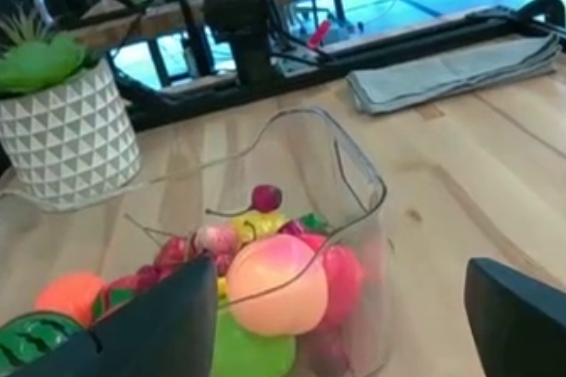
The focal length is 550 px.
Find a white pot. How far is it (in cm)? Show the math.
Position in the image: (64, 132)
Opposite edges: (10, 159), (129, 119)
Apparent size = √((129 − 10)² + (159 − 119)²) = 126 px
Real size ≈ 12.4 cm
Distance from the camera = focal length × real size / apparent size = 550 × 12.4 / 126 = 54.1 cm
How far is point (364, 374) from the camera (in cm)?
30.4
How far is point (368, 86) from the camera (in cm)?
66.5
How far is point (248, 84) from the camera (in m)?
0.759
